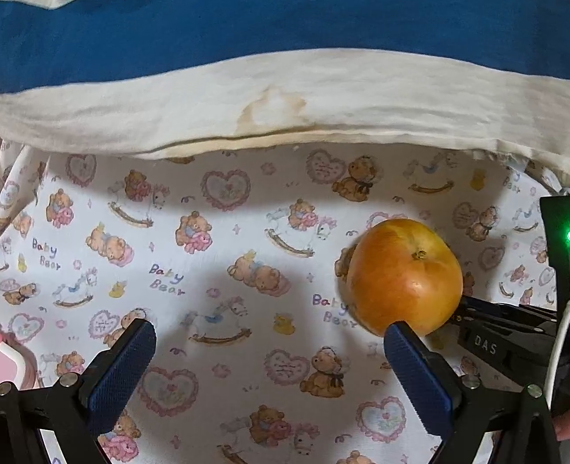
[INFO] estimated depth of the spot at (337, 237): 0.219 meters
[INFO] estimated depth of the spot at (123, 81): 0.096 meters
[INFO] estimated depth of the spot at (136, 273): 0.197 meters
